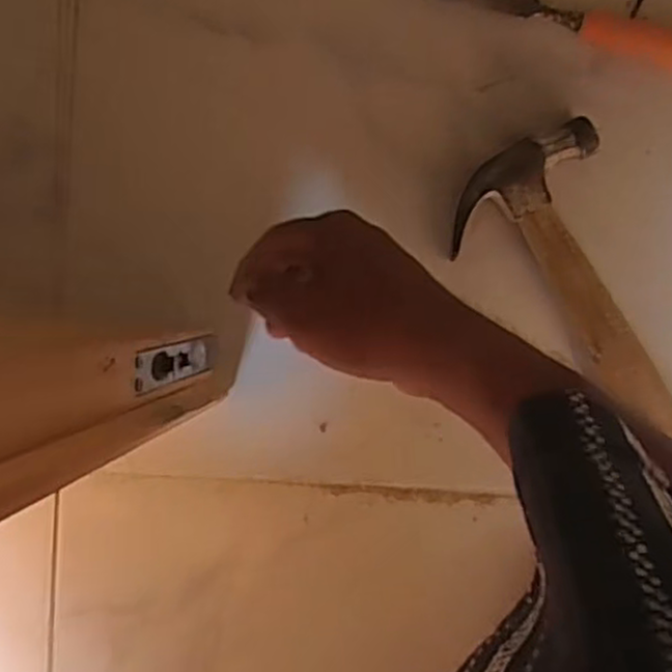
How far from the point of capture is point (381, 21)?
1.707 ft

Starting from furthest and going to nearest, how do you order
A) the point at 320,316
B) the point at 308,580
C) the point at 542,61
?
the point at 308,580 → the point at 542,61 → the point at 320,316

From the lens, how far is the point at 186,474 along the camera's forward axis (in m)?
0.562

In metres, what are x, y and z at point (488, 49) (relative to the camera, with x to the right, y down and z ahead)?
(0.106, -0.199, 0.512)

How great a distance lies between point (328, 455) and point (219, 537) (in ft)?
0.326

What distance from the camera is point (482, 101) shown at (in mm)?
513

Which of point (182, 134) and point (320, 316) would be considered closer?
point (320, 316)

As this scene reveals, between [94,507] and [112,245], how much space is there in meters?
0.188

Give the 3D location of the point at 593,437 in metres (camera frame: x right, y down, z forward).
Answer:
(0.071, 0.028, 0.211)

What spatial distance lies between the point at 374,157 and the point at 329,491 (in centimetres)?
23.6

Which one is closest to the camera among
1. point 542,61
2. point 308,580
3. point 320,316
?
point 320,316

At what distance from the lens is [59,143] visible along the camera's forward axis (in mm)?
545

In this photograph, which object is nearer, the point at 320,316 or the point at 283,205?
the point at 320,316

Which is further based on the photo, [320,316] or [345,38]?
[345,38]

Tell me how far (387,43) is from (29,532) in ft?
1.415

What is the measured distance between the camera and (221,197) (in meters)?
0.543

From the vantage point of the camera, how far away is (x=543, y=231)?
496 millimetres

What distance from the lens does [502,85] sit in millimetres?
512

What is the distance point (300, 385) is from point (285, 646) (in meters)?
0.185

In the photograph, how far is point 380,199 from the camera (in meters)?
0.518

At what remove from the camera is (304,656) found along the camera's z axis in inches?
22.11

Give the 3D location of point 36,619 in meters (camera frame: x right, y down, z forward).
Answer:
(-0.214, 0.202, 0.583)

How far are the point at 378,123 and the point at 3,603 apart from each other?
1.433ft
